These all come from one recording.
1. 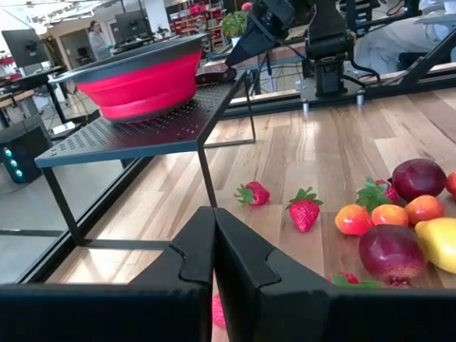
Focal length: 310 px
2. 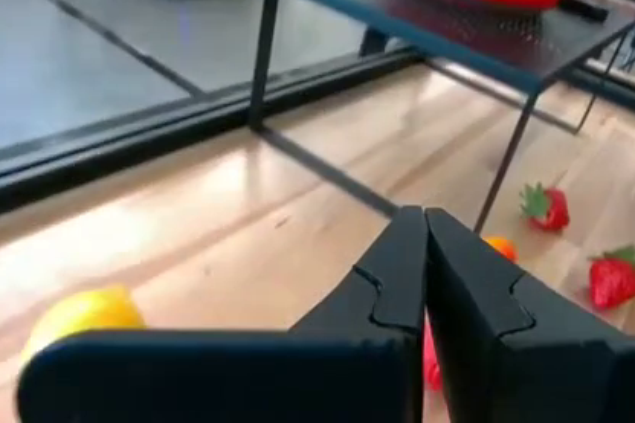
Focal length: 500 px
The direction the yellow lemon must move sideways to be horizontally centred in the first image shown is left.
